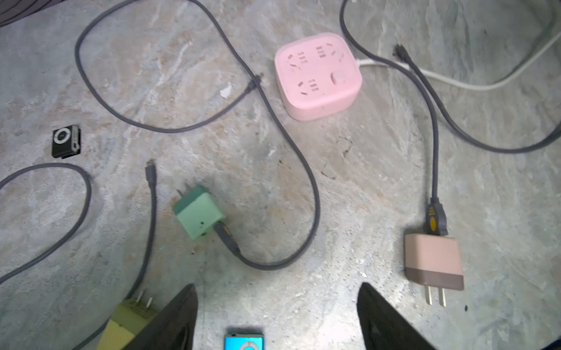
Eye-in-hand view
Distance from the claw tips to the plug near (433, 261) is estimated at 17.8 centimeters.
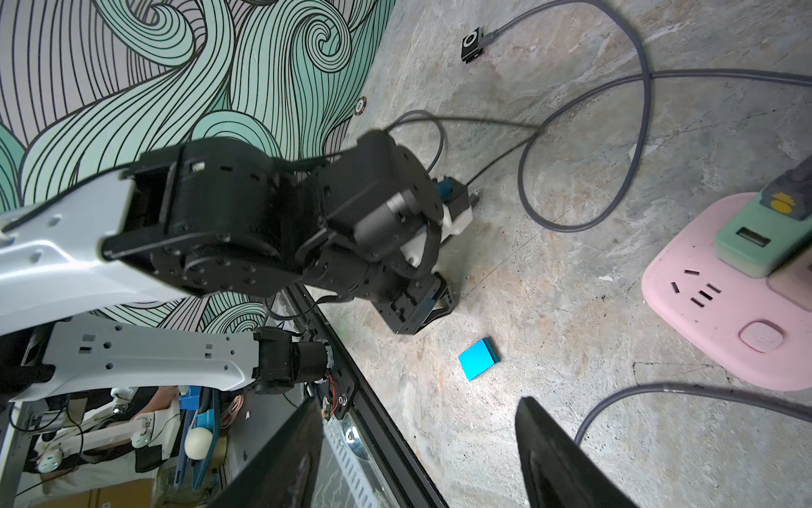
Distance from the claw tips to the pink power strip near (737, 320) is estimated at 22.2 centimeters.
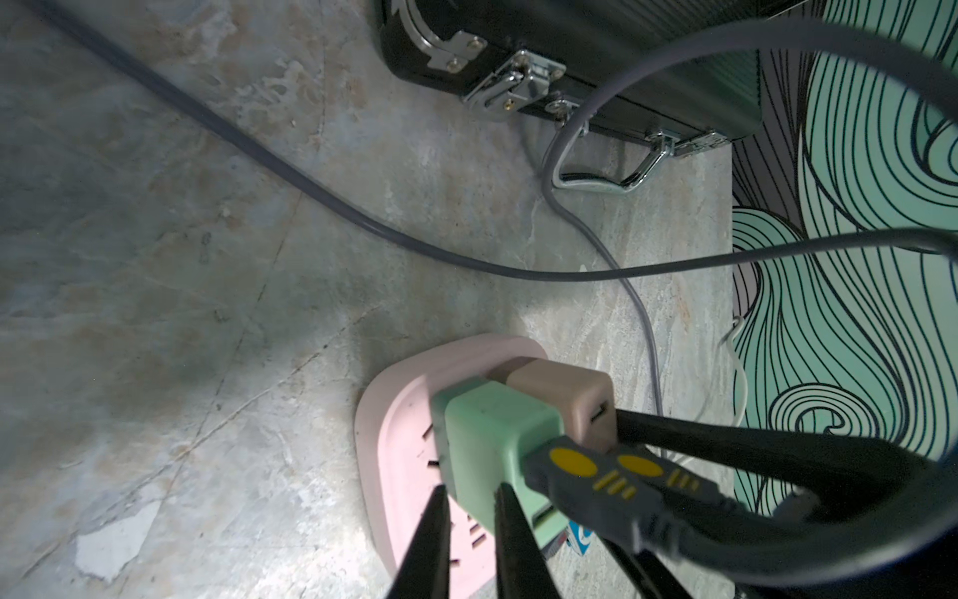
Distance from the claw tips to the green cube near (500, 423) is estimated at 2.2 centimeters.
